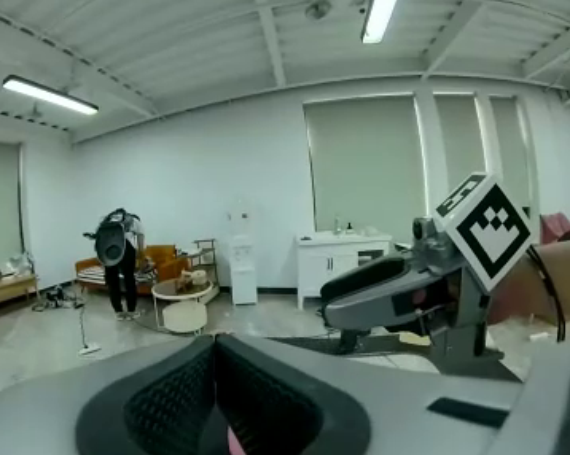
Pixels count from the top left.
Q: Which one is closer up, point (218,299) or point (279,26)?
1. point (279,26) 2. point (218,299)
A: 1. point (279,26)
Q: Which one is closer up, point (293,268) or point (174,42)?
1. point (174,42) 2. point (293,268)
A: 1. point (174,42)
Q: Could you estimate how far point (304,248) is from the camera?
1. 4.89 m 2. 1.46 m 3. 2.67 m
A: 3. 2.67 m
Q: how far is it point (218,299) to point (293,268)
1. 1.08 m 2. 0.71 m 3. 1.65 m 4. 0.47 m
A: 1. 1.08 m
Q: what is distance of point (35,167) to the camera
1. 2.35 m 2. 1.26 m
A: 1. 2.35 m
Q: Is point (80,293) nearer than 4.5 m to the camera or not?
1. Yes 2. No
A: 1. Yes
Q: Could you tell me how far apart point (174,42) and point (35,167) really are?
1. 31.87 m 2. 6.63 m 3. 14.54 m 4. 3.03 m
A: 4. 3.03 m
